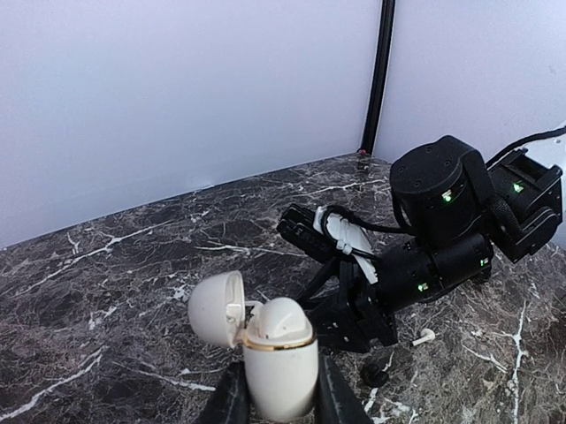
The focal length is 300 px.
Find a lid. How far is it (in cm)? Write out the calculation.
Pixel: (217, 302)
Edges: (188, 312), (244, 308)
Apparent span = √((244 − 188)² + (312 − 308)²) = 56 px
Real span ≈ 1.6 cm
Distance from the camera = focal length × real span ÷ apparent span = 300 × 1.6 ÷ 56 = 8.6 cm
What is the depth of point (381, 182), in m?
0.711
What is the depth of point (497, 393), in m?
0.231
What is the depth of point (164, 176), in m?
0.566
